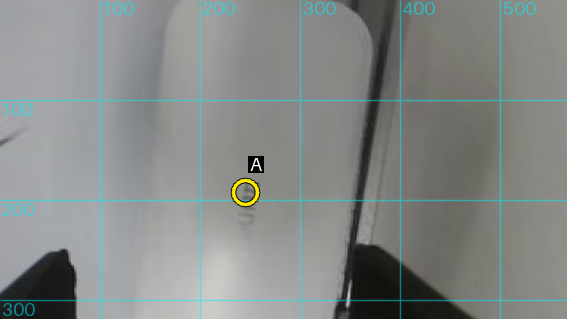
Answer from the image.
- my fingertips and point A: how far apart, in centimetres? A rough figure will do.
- 4 cm
